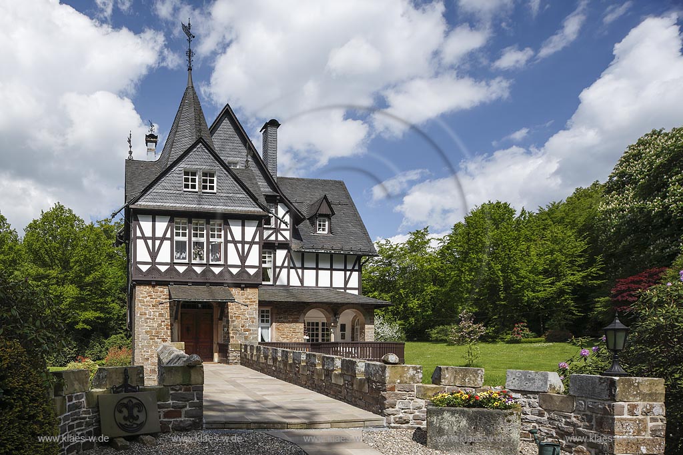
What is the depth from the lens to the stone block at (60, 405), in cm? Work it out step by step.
Opposite edges: (58, 396), (61, 415)
Real span across the view ~ 22.0 cm
Apparent span = sqrt((61 - 58)**2 + (415 - 396)**2) = 19 px
Focal length ~ 620 px
Depth = focal length * real span / apparent span = 620 * 22.0 / 19 = 717.9 cm
